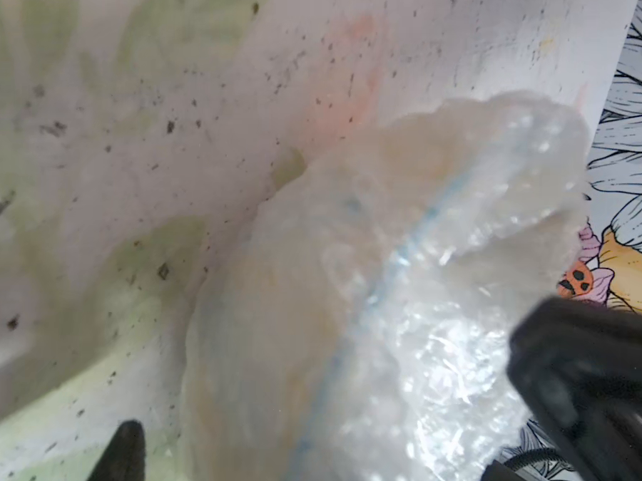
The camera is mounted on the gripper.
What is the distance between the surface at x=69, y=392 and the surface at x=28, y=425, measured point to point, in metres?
My estimate is 0.009 metres.
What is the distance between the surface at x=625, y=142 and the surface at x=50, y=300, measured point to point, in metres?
My estimate is 0.628 metres.
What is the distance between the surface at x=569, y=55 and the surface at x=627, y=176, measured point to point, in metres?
My estimate is 0.309 metres.
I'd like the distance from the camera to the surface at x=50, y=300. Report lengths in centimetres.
I'd estimate 8.5 centimetres.
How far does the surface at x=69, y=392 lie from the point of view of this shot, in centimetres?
Roughly 9.7 centimetres.
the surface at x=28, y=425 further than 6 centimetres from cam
yes
